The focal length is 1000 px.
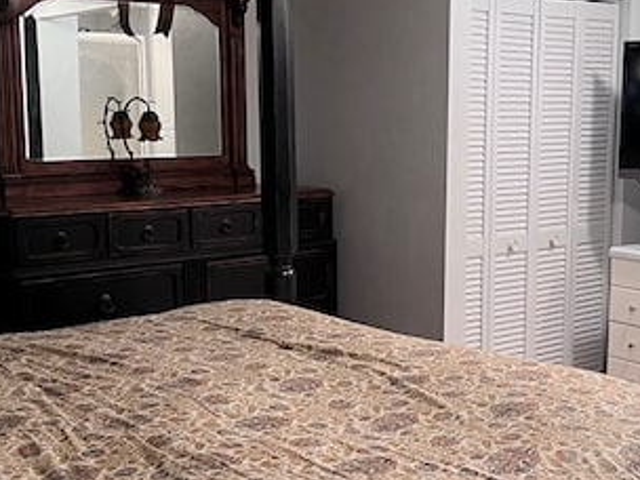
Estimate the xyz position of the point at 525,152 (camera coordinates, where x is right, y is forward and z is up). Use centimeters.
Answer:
(99, 474, 42)

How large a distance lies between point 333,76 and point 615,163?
160 centimetres

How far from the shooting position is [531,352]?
491 centimetres

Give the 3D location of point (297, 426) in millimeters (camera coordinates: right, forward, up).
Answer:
(-39, 1830, -341)

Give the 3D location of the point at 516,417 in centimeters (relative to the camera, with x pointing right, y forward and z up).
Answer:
(37, 183, -33)

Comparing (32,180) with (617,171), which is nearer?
(32,180)

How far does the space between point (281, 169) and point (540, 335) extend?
2.40m

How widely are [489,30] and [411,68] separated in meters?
0.50

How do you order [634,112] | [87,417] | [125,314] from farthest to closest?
[634,112] > [125,314] > [87,417]

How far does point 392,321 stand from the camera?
448cm

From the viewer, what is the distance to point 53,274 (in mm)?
3740

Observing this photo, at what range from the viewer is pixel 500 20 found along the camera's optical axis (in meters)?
4.54

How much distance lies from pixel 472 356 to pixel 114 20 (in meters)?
2.60

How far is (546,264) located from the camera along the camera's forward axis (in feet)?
16.1

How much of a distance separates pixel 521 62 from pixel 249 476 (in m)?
3.48

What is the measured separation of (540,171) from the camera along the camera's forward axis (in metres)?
4.81

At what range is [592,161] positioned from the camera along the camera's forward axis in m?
5.07

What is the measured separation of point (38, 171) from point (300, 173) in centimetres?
136

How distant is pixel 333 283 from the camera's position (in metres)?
4.68

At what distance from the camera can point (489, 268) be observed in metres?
4.65

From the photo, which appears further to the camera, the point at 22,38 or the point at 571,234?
the point at 571,234

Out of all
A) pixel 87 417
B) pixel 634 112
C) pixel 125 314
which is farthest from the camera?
pixel 634 112

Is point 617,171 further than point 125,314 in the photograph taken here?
Yes
